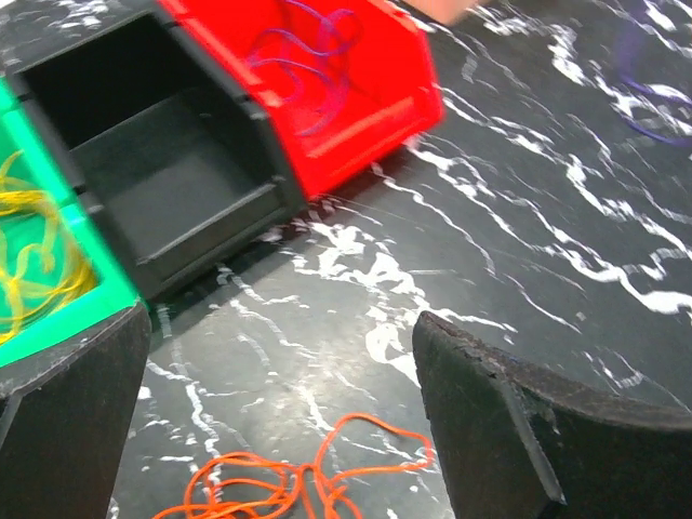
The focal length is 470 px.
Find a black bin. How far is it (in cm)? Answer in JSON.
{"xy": [157, 132], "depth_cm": 37.4}
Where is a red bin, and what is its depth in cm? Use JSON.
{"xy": [325, 58], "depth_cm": 38.8}
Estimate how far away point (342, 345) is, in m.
0.291
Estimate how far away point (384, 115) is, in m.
0.312
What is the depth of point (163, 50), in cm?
35.4
